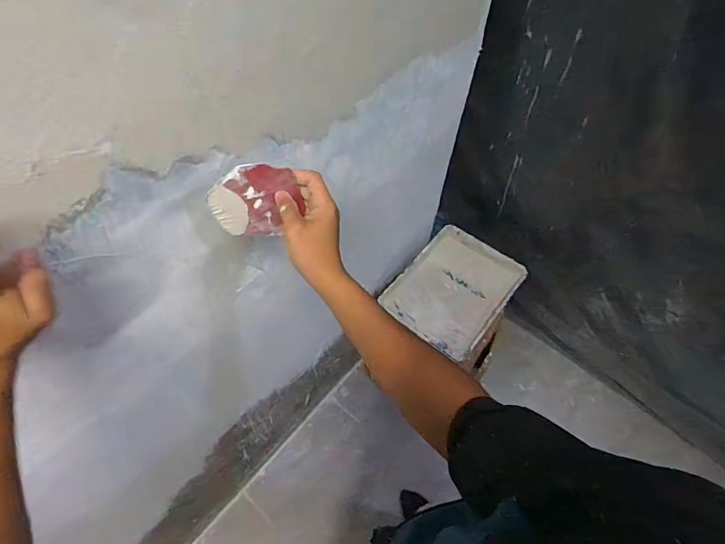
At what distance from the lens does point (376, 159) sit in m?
0.749

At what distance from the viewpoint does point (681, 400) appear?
1.208 meters

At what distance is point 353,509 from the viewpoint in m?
1.250

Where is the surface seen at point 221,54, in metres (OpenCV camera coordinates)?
(-0.138, -0.213, 0.401)

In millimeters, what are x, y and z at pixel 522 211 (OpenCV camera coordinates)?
(442, -168, 1132)

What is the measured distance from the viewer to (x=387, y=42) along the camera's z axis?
58.7cm

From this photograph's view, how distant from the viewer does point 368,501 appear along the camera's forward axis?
1.296m

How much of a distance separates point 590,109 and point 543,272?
641mm

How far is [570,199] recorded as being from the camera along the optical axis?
0.982m

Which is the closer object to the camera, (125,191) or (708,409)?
(125,191)

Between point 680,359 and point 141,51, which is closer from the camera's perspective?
point 141,51

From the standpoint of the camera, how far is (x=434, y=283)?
1.142 meters

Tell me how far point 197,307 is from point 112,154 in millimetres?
269

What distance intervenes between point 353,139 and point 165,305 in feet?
1.235

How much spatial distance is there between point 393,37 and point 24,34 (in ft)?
1.462

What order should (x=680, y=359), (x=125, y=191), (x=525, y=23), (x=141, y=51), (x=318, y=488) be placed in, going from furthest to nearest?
(x=318, y=488) > (x=680, y=359) > (x=525, y=23) > (x=125, y=191) > (x=141, y=51)

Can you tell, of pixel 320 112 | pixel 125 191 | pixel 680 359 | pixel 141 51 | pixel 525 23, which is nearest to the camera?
pixel 141 51

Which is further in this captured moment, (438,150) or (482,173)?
(482,173)

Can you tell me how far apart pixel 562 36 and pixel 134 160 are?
758 mm

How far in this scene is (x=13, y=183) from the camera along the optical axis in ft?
1.066

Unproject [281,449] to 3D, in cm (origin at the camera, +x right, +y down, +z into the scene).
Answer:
(-26.0, 56.9, 131.1)

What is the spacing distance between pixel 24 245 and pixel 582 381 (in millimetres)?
1599

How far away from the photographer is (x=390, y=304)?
3.636ft
